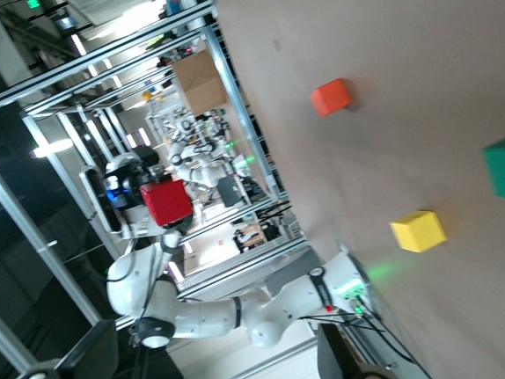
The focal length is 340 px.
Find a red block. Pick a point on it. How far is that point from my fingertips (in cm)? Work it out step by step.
Where the fingertips would meet: pixel (219, 329), depth ≈ 16.4 cm
Red block: pixel (331, 98), depth ≈ 61.9 cm
Forward = object depth - fingertip depth = 61.9 - 16.4 = 45.5 cm
Right of the fingertips ≈ 17.3 cm
Down from the fingertips ≈ -25.5 cm
Total distance = √(forward² + right² + down²) = √(45.5² + 17.3² + (-25.5)²) = 55.0 cm
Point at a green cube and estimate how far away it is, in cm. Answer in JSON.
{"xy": [502, 156], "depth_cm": 28.4}
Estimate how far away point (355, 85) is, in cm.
57.3
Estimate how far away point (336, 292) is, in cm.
104.9
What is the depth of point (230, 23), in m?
1.256
